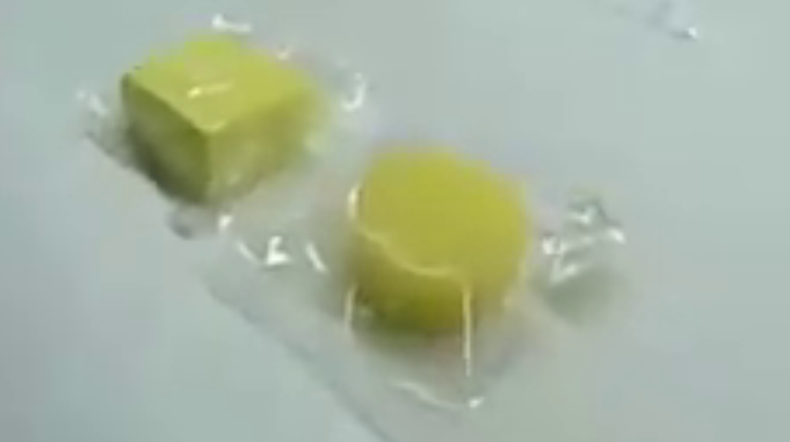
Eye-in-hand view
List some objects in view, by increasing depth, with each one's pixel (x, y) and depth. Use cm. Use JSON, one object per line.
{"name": "yellow round sponge", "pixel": [440, 238], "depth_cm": 29.7}
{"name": "yellow square sponge", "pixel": [210, 116], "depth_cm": 35.2}

